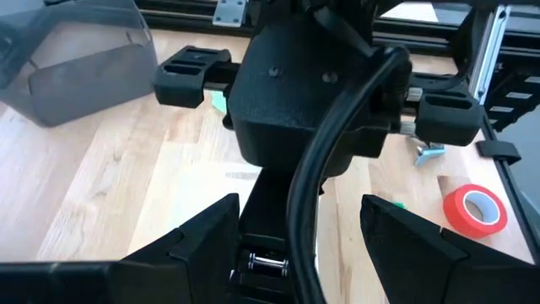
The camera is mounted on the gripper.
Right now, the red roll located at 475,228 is 305 mm from the gripper tips.
